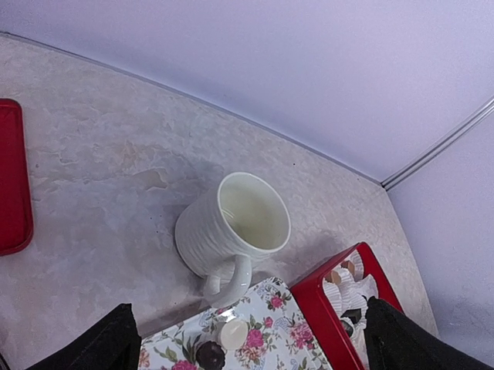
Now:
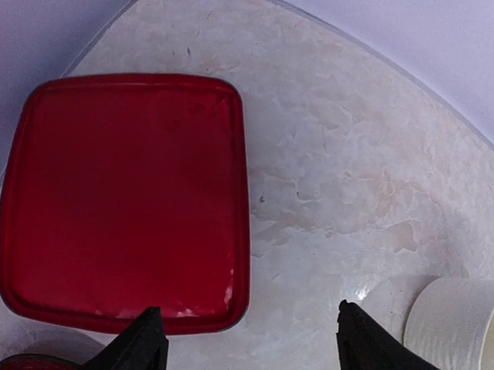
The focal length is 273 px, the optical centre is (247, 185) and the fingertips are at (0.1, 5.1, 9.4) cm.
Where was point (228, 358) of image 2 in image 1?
[32, 278]
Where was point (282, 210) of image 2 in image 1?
[51, 170]
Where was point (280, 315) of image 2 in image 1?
[62, 239]
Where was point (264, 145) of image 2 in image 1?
[37, 135]
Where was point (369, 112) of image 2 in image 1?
[113, 107]
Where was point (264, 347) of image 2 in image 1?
[56, 266]
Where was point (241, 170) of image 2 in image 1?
[22, 150]
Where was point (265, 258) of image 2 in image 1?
[43, 201]
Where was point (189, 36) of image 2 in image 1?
out of view
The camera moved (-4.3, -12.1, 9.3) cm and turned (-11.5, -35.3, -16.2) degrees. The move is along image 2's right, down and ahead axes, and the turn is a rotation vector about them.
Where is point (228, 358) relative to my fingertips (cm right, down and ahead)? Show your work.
In image 1: (32, 278)
Lens distortion: too large to triangulate
Depth: about 16.3 cm
Right of the camera: about -1.3 cm
Down from the camera: about 12.0 cm
From the fingertips = (right, down, depth) - fingertips = (-1.3, 12.0, 16.3) - (0.1, 5.1, 9.4) = (-1.4, 6.9, 6.9) cm
Between the fingers? no
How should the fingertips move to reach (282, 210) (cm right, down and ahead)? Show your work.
In image 1: (51, 170)
Lens distortion: too large to triangulate
Depth: about 19.7 cm
Right of the camera = (x - centre x) * depth / focal length = (282 - 247) * 19.7 / 273 = 2.5 cm
Down from the camera = (y - centre y) * depth / focal length = (210 - 185) * 19.7 / 273 = 1.8 cm
From the fingertips = (right, down, depth) - fingertips = (2.5, 1.8, 19.7) - (0.1, 5.1, 9.4) = (2.4, -3.3, 10.3) cm
Between the fingers? no
